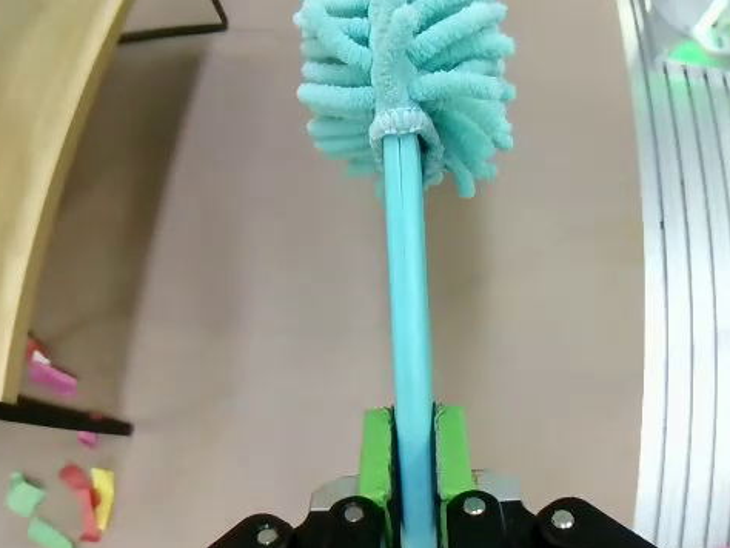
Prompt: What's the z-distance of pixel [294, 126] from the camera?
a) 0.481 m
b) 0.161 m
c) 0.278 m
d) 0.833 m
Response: a)

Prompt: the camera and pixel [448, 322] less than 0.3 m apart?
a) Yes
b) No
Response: b)

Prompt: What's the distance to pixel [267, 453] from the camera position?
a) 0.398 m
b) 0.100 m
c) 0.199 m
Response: a)

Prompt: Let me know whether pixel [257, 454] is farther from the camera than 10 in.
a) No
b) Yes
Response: b)

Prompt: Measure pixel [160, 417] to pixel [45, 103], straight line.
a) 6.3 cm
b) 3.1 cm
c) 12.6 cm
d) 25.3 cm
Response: d)

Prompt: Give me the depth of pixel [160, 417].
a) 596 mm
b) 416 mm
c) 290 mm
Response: b)

